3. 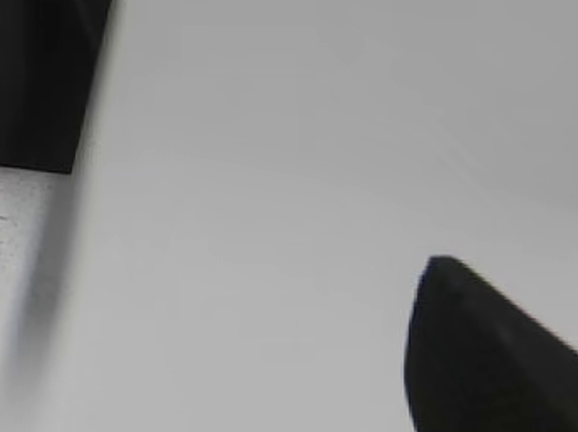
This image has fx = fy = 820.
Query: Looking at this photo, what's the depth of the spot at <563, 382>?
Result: 9.0 cm
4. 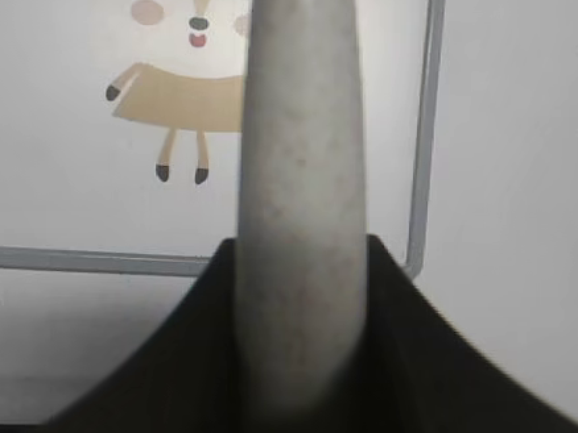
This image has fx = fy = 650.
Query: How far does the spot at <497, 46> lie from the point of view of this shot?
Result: 29.4 cm
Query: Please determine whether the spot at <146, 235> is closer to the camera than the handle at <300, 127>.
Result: No
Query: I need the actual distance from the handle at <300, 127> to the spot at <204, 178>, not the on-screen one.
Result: 19.3 cm
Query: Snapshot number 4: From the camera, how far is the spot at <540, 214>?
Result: 30.4 cm
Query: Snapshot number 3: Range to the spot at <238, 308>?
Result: 37.5 cm
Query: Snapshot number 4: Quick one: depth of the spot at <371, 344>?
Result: 9.2 cm
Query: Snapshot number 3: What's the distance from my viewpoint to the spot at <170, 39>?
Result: 45.5 cm
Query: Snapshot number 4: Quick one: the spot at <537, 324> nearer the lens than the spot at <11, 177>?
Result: No
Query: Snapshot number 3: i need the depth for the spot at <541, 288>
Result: 40.8 cm
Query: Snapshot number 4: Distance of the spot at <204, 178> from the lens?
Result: 27.5 cm
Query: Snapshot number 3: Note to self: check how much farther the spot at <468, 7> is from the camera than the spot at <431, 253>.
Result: 9.7 cm
